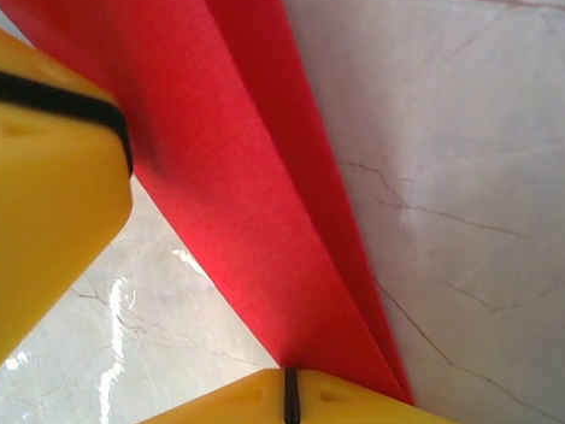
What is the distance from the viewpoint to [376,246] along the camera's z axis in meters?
0.074

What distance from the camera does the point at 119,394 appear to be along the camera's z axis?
5.54 inches

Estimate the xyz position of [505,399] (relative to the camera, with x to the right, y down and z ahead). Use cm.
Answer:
(3.3, 2.8, 6.9)

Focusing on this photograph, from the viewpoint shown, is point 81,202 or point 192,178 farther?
point 192,178

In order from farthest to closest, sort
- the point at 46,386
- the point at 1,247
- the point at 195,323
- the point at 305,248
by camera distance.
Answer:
the point at 46,386, the point at 195,323, the point at 305,248, the point at 1,247

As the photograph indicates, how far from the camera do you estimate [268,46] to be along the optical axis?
7.0 centimetres

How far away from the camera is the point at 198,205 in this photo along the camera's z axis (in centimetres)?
8.9

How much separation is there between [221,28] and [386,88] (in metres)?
0.026

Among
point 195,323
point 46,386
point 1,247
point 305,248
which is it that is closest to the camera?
point 1,247

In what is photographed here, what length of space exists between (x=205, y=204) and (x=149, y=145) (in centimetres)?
1.5

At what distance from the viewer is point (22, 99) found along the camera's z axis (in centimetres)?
7.2

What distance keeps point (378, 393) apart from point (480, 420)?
0.64 inches

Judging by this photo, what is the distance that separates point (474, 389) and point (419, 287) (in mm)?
18

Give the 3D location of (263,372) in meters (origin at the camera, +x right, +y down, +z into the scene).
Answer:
(-0.003, 0.029, 0.086)

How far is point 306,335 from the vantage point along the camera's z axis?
85 mm

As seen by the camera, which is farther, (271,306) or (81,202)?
(271,306)

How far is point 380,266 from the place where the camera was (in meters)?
0.075

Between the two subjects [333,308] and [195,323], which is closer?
[333,308]

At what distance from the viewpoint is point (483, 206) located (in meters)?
0.063

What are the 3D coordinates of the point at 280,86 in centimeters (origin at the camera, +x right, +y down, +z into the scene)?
(0.0, -1.9, 7.1)

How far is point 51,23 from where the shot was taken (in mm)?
94

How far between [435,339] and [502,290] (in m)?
0.014

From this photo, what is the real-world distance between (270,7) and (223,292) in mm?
55
